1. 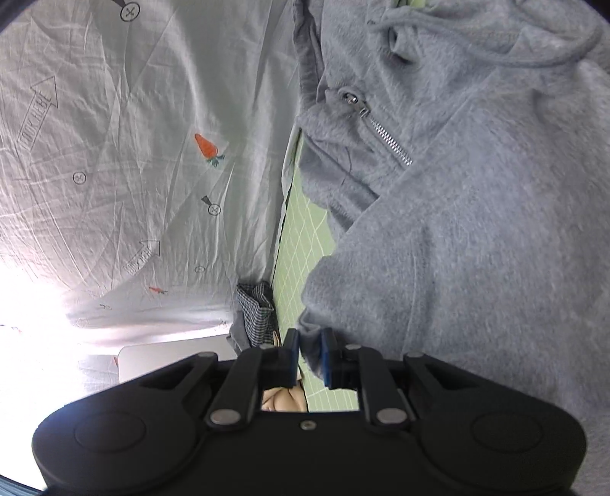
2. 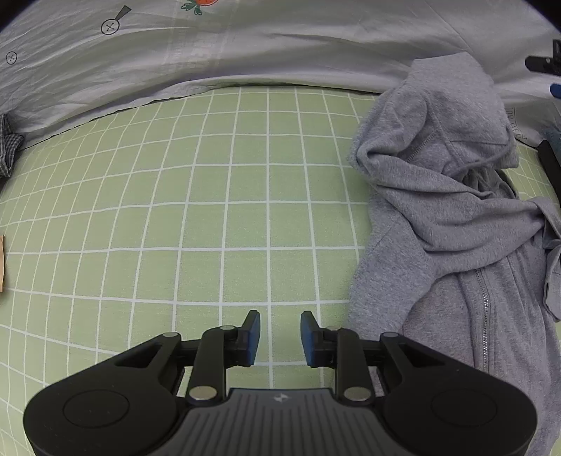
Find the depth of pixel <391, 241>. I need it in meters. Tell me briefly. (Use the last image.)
It's 0.205 m away.

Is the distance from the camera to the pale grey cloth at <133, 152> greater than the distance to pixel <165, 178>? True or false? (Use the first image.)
False.

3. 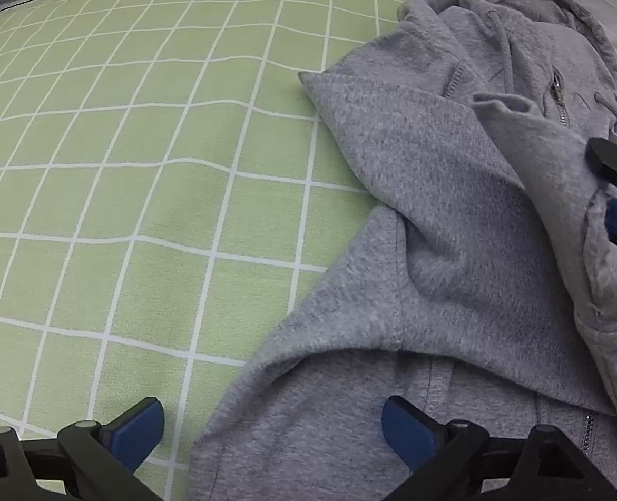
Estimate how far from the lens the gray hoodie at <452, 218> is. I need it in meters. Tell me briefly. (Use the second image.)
0.213 m from the camera.

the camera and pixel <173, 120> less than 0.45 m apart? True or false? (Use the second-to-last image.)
True.

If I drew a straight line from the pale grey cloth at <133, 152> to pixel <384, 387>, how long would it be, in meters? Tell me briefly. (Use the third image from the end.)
Best guess: 0.483 m.

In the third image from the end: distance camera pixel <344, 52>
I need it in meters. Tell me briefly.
0.201 m.

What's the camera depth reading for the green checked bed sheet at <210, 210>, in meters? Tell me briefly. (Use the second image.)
Close to 0.230 m.

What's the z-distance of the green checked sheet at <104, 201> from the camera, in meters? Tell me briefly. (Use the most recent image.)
Around 0.182 m.

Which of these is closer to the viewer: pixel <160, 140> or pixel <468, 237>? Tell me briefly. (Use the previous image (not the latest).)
It's pixel <468, 237>.

